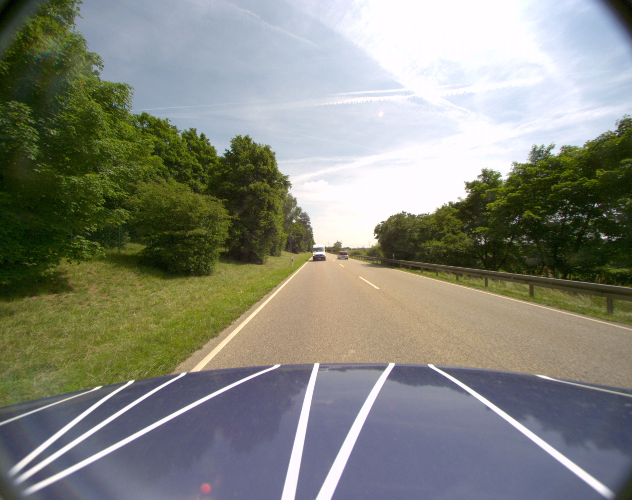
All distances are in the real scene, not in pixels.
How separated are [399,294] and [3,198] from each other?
1165 cm

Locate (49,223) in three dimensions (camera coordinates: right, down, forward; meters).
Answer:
(-7.54, -0.82, 6.25)

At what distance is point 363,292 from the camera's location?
855 cm

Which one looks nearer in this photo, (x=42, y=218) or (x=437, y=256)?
(x=42, y=218)

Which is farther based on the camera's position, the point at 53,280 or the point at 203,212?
the point at 203,212

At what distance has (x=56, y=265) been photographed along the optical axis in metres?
6.68

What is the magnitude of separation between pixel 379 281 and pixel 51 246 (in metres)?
12.2

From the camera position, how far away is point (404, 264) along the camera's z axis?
60.6ft

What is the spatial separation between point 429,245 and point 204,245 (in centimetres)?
1751

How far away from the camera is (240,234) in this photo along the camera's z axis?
20802mm

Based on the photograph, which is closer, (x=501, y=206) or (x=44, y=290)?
(x=44, y=290)

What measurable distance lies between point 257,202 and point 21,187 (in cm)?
2111

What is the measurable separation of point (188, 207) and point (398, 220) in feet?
59.5

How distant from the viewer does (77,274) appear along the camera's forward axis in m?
8.80

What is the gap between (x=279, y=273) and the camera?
16.1 m

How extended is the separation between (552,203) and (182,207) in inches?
950

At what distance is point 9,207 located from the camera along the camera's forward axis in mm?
5414

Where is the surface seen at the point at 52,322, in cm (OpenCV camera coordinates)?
(-645, 170, 541)

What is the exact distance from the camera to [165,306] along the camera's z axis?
304 inches

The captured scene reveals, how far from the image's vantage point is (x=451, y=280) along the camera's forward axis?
12.3 metres

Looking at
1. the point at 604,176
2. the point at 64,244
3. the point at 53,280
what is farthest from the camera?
the point at 604,176

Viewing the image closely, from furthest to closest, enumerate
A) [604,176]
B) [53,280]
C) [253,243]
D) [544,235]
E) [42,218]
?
1. [253,243]
2. [544,235]
3. [604,176]
4. [53,280]
5. [42,218]

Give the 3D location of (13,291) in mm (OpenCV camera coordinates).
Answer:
(-8704, 1108, 6356)
